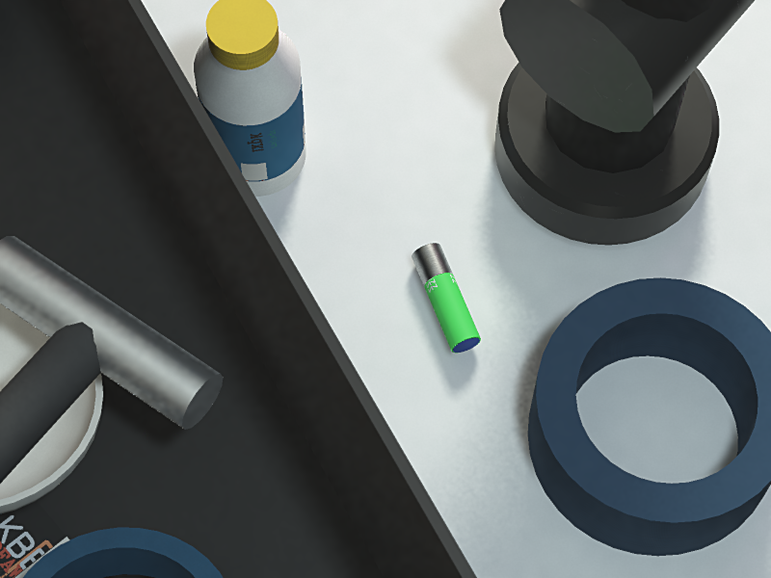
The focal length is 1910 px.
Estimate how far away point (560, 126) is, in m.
0.84
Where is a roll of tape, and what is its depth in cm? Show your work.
Location: (686, 339)
Endpoints: (649, 278), (649, 555)
Size in pixels = 555 - 278 = 277 px
Physical size: about 11.8 cm
Distance = focal length * physical size / size in pixels = 1910 * 11.8 / 277 = 81.4 cm
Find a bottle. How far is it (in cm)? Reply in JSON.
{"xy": [253, 92], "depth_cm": 81.1}
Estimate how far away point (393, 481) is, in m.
0.68
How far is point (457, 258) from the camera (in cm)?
87.7
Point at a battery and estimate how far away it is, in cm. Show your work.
Location: (445, 298)
Endpoints: (423, 246), (468, 349)
Size in pixels = sqrt((468 - 423)^2 + (349 - 246)^2) = 112 px
Physical size: about 5.2 cm
Distance = focal length * physical size / size in pixels = 1910 * 5.2 / 112 = 88.7 cm
